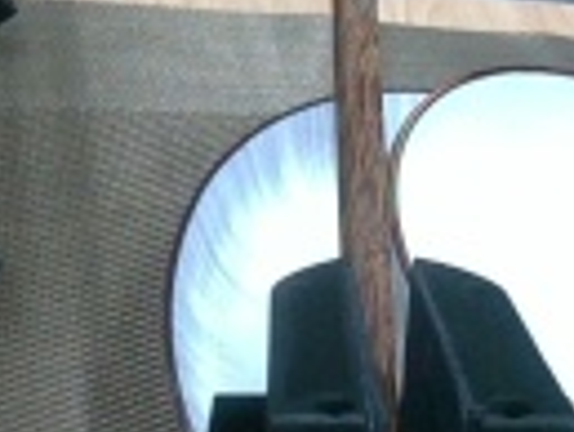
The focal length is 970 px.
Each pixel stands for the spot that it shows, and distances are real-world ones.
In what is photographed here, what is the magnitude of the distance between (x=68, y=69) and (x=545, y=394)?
0.802 ft

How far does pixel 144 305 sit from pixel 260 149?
0.167 ft

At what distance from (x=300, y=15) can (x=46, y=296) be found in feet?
0.497

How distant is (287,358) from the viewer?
8.6 centimetres

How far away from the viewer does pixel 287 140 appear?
0.264 meters

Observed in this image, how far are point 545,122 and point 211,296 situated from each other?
91 millimetres

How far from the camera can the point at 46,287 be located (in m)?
0.248

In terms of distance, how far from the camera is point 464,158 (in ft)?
0.747

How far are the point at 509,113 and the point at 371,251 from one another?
0.133m

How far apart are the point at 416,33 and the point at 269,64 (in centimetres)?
6.6

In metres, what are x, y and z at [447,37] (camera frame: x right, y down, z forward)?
(0.059, -0.065, 0.365)

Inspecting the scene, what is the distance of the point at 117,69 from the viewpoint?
1.001 feet

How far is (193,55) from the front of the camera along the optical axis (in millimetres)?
319

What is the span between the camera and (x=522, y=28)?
38.3 cm

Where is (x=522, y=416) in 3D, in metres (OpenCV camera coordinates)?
(0.019, 0.016, 0.077)

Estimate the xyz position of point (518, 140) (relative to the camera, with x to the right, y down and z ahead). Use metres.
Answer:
(0.056, -0.018, 0.236)

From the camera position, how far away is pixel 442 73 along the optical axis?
1.152 ft

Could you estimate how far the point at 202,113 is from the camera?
304 millimetres
